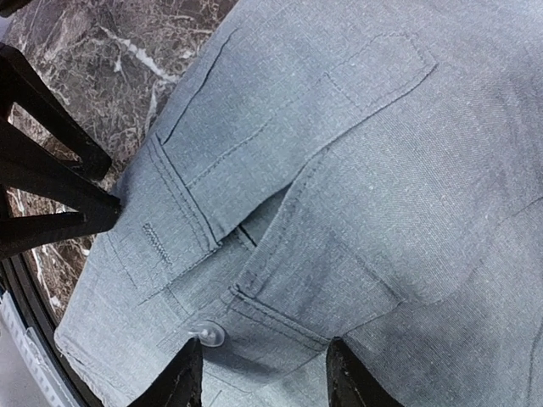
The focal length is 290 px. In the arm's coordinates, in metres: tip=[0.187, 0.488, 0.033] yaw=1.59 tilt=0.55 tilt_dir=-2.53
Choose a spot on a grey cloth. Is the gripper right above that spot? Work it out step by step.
Grey cloth: pixel (374, 126)
Going straight down, the gripper lands at: (273, 339)
Gap right in the picture ≈ 0.035 m
Gap up in the picture ≈ 0.077 m
Picture right, in the arm's axes = (cos(yaw), sin(yaw)) = (cos(1.59), sin(1.59)) = (-0.019, 1.000)
Picture up, in the arm's axes = (-sin(yaw), cos(yaw)) = (-1.000, -0.019)
Move = gap right × picture right + gap up × picture up = 0.035 × (-0.019, 1.000) + 0.077 × (-1.000, -0.019) = (-0.078, 0.034) m
Goal = tip + move = (0.187, 0.488) + (-0.078, 0.034) = (0.109, 0.522) m
Length of the move = √((-0.078)² + 0.034²) = 0.085 m
Lined up (within 0.02 m)? 0.085 ≥ 0.02, so no
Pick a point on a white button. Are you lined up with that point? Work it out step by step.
White button: pixel (208, 331)
Going straight down, the gripper lands at: (273, 339)
Gap right in the picture ≈ -0.029 m
Gap up in the picture ≈ -0.001 m
Picture right, in the arm's axes = (cos(yaw), sin(yaw)) = (cos(1.59), sin(1.59)) = (-0.019, 1.000)
Picture up, in the arm's axes = (-sin(yaw), cos(yaw)) = (-1.000, -0.019)
Move = gap right × picture right + gap up × picture up = -0.029 × (-0.019, 1.000) + (-0.001) × (-1.000, -0.019) = (0.002, -0.029) m
Goal = tip + move = (0.187, 0.488) + (0.002, -0.029) = (0.189, 0.459) m
Length of the move = √(0.002² + (-0.029)²) = 0.029 m
Lined up (within 0.02 m)? 0.029 ≥ 0.02, so no
